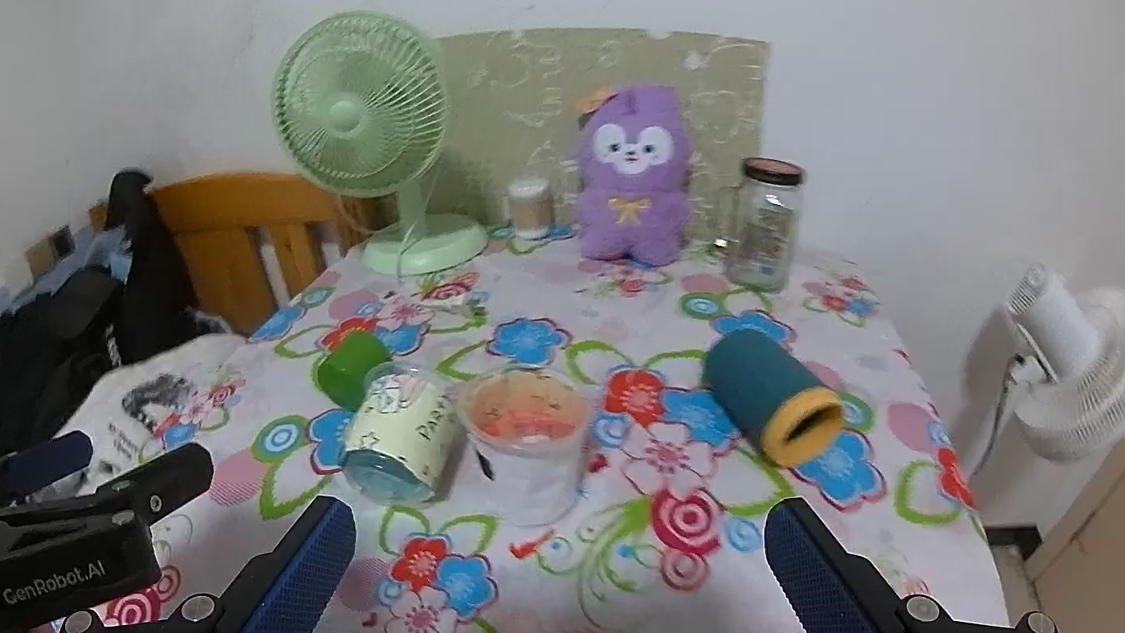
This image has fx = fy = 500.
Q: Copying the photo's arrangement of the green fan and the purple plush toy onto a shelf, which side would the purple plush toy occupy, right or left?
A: right
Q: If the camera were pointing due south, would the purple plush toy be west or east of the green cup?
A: west
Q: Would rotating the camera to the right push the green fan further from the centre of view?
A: yes
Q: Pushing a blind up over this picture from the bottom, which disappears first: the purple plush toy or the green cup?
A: the green cup
